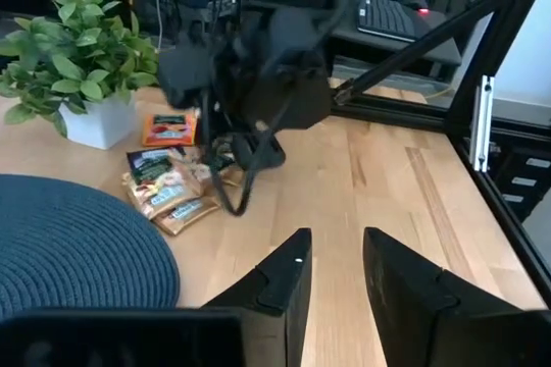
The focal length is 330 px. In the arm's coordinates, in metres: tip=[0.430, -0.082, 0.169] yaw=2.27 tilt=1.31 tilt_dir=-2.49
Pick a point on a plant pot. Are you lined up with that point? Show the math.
Plant pot: at (96, 120)
Where the gripper would land if lowered straight down: below the picture
Gap right in the picture: about -0.229 m
Gap up in the picture: about 0.259 m
Picture right, in the arm's axes = (cos(yaw), sin(yaw)) = (cos(2.27), sin(2.27)) = (-0.644, 0.765)
Picture up, in the arm's axes = (-sin(yaw), cos(yaw)) = (-0.765, -0.644)
Move = gap right * picture right + gap up * picture up = -0.229 * (-0.644, 0.765) + 0.259 * (-0.765, -0.644) = (-0.051, -0.342) m
Target = tip + move = (0.430, -0.082) + (-0.051, -0.342) = (0.379, -0.424) m
Length of the move = sqrt((-0.051)^2 + (-0.342)^2) = 0.346 m
Lined up (within 0.02 m)? 0.346 >= 0.02, so no
